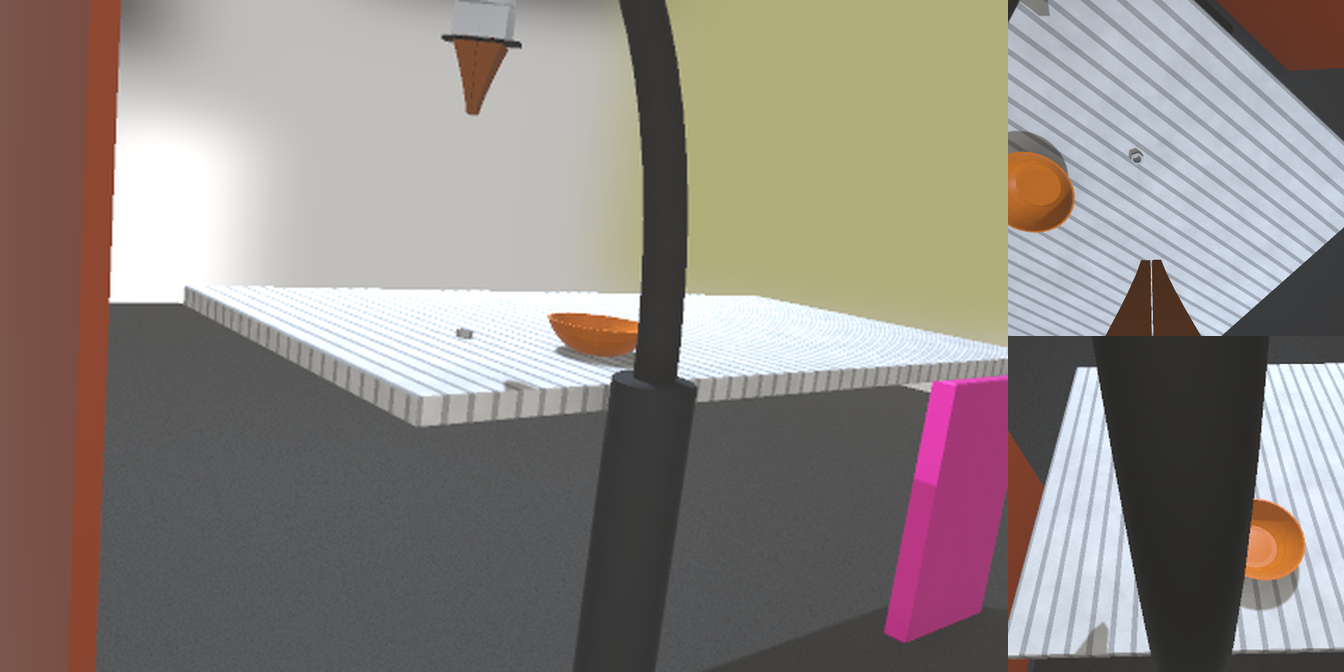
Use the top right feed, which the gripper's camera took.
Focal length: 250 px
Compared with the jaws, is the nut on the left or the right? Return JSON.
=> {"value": "left"}
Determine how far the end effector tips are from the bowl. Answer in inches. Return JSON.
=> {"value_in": 13.8}
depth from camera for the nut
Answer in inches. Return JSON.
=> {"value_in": 16.4}
